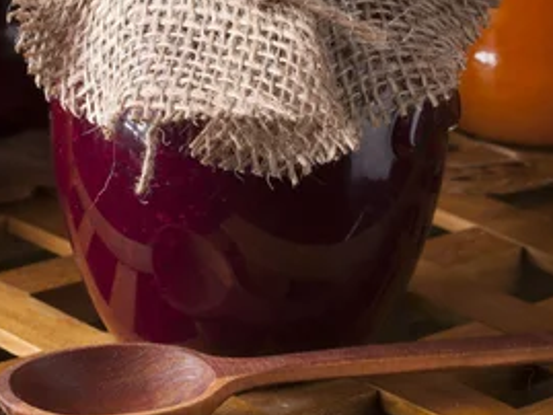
In camera coordinates, the wooden spoon has a depth of 26.5 inches.
The camera sees the jar of jam near x=249, y=91 at a depth of 25.9 inches.
The distance from the camera to the glass jar near x=249, y=235 is 27.2 inches.
Straight-line distance, the glass jar near x=249, y=235 to the jar of jam near x=249, y=91: 1.8 inches.
Measured in 3D, the distance from the wooden spoon near x=204, y=383 to pixel x=212, y=105 is 2.5 inches.
The distance between the camera and pixel x=383, y=15 comes out to 27.0 inches.
In this image, the depth of pixel x=212, y=105 is roughly 26.0 inches.
The scene depth at pixel x=260, y=278 is 27.4 inches.
